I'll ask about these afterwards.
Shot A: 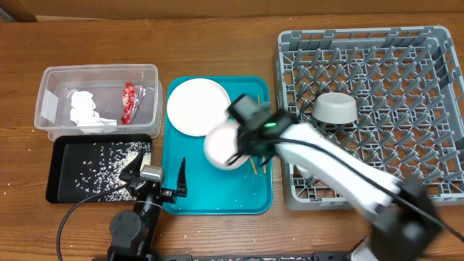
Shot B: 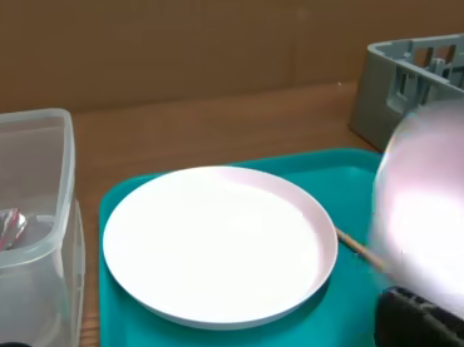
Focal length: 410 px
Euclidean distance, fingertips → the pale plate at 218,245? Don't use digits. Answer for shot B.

Twenty-five centimetres.

